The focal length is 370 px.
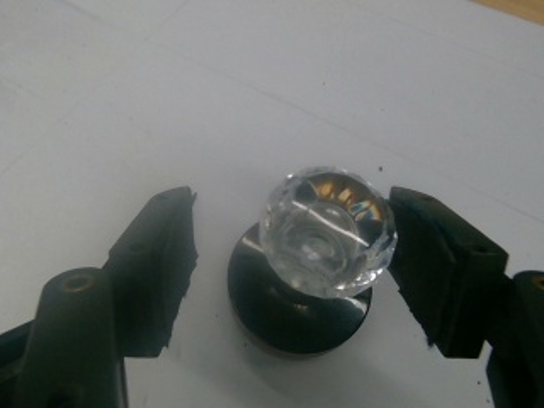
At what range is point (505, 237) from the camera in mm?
177

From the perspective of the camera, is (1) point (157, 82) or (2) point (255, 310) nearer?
(2) point (255, 310)

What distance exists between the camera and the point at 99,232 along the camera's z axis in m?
0.158

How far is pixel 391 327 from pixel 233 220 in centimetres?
8.1

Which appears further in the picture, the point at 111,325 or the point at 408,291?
the point at 408,291

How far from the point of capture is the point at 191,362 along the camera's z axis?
138mm

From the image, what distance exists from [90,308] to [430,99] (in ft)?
0.683

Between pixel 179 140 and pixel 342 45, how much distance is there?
119 mm

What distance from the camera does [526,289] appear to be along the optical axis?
0.068m

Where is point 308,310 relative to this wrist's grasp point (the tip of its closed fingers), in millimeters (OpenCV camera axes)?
(9, 31, 26)

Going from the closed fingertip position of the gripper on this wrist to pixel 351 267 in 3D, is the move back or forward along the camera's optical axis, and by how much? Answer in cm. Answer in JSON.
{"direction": "back", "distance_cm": 2.6}

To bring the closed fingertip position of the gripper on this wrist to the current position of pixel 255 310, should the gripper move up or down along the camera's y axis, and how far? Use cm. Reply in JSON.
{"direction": "down", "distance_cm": 3.1}

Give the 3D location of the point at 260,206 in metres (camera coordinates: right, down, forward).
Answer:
(-0.005, 0.001, 0.171)

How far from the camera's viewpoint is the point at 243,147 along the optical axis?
0.186 meters

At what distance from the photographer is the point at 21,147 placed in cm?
17.4

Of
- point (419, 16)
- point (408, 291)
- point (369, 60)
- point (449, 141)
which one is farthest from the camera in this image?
point (419, 16)

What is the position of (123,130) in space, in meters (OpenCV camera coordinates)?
(-0.075, -0.037, 0.184)

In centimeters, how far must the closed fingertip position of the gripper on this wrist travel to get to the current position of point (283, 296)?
3.7

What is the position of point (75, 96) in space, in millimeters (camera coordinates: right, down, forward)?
(-104, -57, 191)

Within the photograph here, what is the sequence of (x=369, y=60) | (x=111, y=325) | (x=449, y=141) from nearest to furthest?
(x=111, y=325) < (x=449, y=141) < (x=369, y=60)

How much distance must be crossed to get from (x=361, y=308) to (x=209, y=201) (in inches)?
3.15

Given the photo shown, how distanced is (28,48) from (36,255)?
0.128 meters

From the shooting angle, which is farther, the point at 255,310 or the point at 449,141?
the point at 449,141

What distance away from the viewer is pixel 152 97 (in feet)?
0.638

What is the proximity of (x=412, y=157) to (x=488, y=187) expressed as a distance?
0.040 metres

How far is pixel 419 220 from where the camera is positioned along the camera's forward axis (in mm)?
89

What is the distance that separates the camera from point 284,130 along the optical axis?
19.3 centimetres
